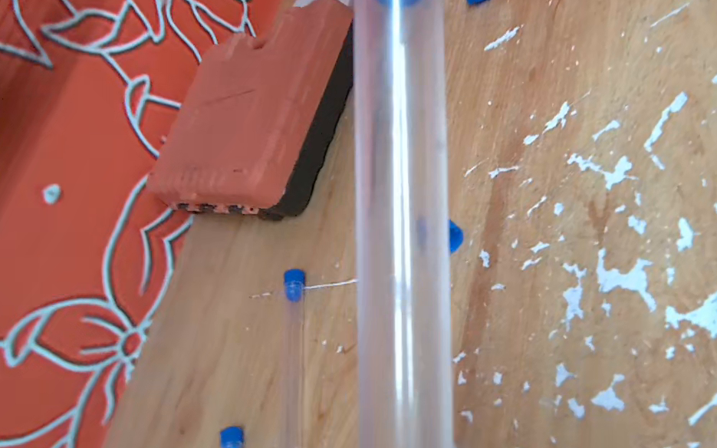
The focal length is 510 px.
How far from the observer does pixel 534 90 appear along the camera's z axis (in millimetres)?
310

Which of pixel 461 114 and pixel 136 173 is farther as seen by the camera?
pixel 136 173

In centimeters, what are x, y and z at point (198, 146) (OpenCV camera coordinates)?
(-15.8, -7.4, 54.5)

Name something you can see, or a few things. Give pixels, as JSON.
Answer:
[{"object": "clear test tube", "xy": [399, 212]}]

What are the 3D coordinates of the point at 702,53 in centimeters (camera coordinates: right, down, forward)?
(17.2, -8.0, 23.6)

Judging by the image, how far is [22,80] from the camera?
1.888ft

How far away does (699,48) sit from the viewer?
0.238 metres

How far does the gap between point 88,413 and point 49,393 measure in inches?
1.76

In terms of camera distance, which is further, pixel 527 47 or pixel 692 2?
pixel 527 47

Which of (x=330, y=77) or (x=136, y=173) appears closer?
(x=330, y=77)

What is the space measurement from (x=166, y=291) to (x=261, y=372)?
0.245 metres

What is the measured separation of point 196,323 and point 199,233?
115mm

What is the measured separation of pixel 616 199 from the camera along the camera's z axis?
0.243 metres

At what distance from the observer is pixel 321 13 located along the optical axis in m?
0.464

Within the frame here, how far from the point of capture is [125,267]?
0.632 m

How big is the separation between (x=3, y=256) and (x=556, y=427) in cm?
55.5

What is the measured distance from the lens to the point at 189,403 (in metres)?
0.476

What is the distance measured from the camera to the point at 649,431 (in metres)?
0.197
